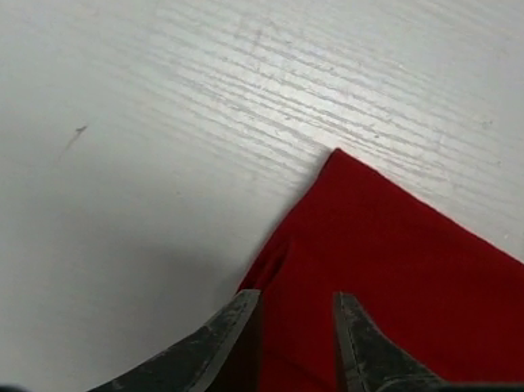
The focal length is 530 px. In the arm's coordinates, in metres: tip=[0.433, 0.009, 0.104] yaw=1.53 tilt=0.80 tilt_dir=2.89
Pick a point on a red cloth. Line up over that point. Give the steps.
Red cloth: pixel (433, 308)
Going straight down, the gripper lands at: (263, 263)
Gap right in the picture ~ 0.079 m
Gap up in the picture ~ -0.023 m
Picture right, in the arm's axes = (cos(yaw), sin(yaw)) = (cos(1.53), sin(1.53)) = (0.041, 0.999)
Picture up, in the arm's axes = (-sin(yaw), cos(yaw)) = (-0.999, 0.041)
Move = gap right * picture right + gap up * picture up = 0.079 * (0.041, 0.999) + (-0.023) * (-0.999, 0.041) = (0.026, 0.078) m
New position = tip + move = (0.433, 0.009) + (0.026, 0.078) = (0.459, 0.087) m
Distance to move = sqrt(0.026**2 + 0.078**2) = 0.082 m
Lined up before the move (within 0.02 m)? 0.082 >= 0.02, so no
